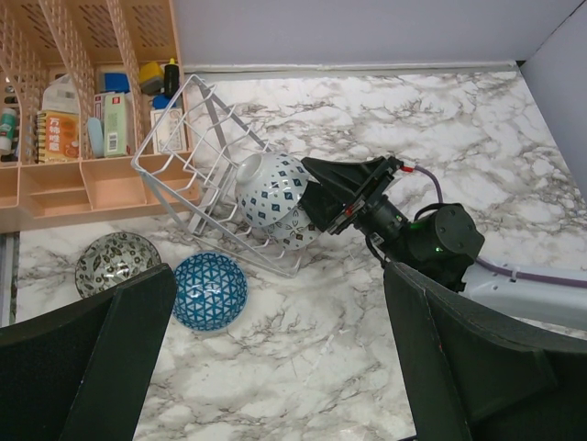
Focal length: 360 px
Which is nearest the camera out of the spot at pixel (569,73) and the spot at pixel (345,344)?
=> The spot at pixel (345,344)
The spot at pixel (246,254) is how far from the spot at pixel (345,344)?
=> 22.3 cm
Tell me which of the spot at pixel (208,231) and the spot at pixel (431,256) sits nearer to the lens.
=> The spot at pixel (431,256)
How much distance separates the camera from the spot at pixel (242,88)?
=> 73.6 cm
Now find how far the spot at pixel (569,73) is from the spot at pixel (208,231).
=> 90.2 cm
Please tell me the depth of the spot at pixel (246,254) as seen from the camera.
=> 61.5 cm
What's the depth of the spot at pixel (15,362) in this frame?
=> 6.5 cm
